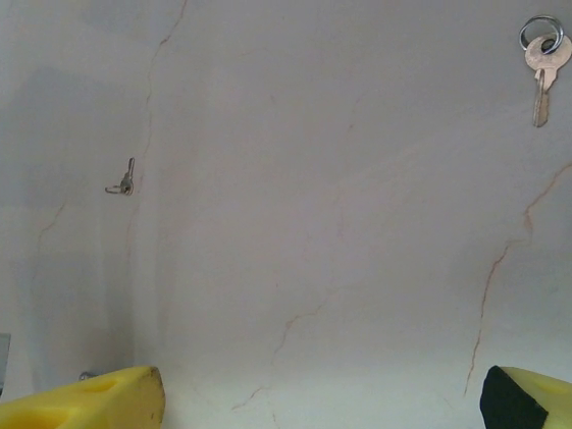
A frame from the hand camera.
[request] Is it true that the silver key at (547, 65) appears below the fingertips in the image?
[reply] Nope.
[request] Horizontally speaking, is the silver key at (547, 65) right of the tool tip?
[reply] Yep
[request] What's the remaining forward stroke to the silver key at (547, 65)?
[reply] 101 mm from the fingertips.
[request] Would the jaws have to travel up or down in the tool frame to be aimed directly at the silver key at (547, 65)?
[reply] Shift up.
